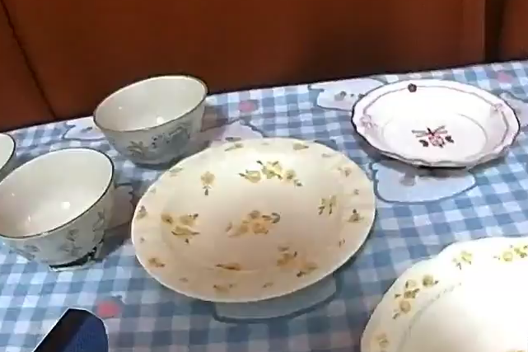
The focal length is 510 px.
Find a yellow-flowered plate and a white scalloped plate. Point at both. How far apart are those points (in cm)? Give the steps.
Yellow-flowered plate: pixel (248, 221), depth ≈ 44.4 cm
White scalloped plate: pixel (427, 120), depth ≈ 55.8 cm
Offset across the image ≈ 20.9 cm
Depth offset = 55.8 - 44.4 = 11.4 cm
Distance = √(offset across the image² + depth offset²) = √(20.9² + 11.4²) = 23.8 cm
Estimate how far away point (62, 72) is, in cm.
60.4
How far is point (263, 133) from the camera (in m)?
0.577
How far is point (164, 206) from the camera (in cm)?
43.2
